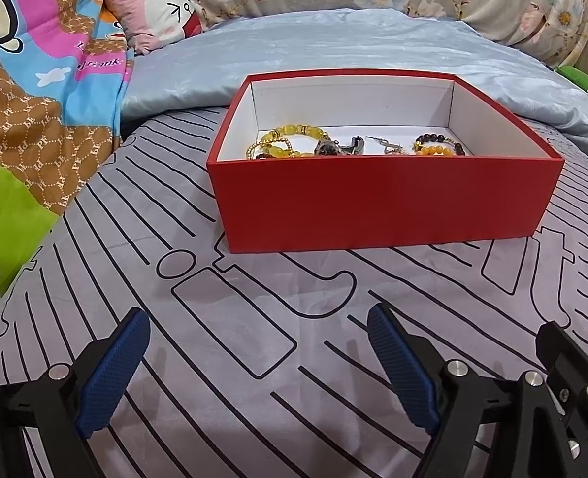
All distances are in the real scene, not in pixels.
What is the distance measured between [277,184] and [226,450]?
13.0 cm

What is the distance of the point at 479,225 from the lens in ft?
0.564

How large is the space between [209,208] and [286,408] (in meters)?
0.154

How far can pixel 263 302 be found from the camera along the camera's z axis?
16.2cm

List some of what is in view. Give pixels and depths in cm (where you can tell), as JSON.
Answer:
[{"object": "pink pillow", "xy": [153, 6], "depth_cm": 61.8}, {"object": "red box", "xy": [384, 203], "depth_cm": 15.9}, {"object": "folded light blue blanket", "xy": [355, 46], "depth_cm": 49.4}, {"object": "yellow bead bracelet", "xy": [286, 142]}]

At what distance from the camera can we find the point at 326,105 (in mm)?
294

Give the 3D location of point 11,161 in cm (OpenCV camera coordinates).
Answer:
(-33.5, -8.9, 23.5)

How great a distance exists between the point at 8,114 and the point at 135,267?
1.017 ft

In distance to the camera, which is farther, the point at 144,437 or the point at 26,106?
the point at 26,106

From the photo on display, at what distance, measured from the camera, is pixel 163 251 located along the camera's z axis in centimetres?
19.0

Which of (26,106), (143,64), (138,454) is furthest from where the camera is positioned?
(143,64)

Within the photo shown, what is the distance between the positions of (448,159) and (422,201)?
29mm

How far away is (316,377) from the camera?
132mm

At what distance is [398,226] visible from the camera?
0.172 meters

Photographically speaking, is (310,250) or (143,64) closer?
(310,250)

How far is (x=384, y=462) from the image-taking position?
0.101m

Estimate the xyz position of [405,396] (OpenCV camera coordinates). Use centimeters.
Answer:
(3.6, 4.9, 8.1)

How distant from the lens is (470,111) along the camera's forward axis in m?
0.252
